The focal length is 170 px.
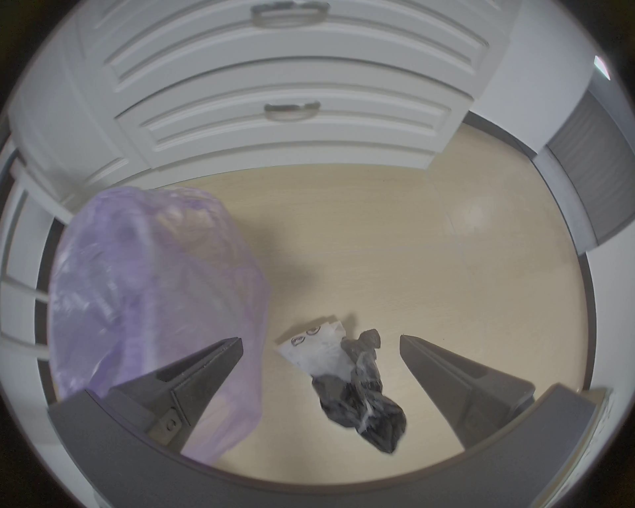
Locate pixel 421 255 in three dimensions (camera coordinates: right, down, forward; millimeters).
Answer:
(232, 1, 349)

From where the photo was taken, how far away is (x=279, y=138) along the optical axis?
0.336m

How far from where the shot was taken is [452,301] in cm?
31.2

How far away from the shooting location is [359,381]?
0.507 ft

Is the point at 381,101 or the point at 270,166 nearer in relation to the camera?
the point at 381,101

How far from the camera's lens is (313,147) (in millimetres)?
372

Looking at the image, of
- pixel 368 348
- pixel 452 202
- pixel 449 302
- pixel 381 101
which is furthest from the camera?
pixel 452 202

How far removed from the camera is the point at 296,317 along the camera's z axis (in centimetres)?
29.6

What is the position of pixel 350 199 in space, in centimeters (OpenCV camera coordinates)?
(7.6, -13.1, 39.2)

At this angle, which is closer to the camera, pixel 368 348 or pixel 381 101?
pixel 368 348

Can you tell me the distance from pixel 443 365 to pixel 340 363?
0.173 m

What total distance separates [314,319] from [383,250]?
7.83 inches

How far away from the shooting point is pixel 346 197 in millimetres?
394

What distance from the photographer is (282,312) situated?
0.979ft

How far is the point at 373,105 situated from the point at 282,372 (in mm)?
533

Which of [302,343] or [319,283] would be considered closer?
[302,343]

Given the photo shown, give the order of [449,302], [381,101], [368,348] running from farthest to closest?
[449,302]
[381,101]
[368,348]

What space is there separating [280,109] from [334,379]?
43.7 cm

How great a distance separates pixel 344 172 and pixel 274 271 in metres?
0.305

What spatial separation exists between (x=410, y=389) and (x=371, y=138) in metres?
0.540

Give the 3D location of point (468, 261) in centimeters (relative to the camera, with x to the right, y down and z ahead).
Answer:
(38.4, 1.8, 34.9)

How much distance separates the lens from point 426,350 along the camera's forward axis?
6.6 centimetres

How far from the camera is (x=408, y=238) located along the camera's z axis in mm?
362
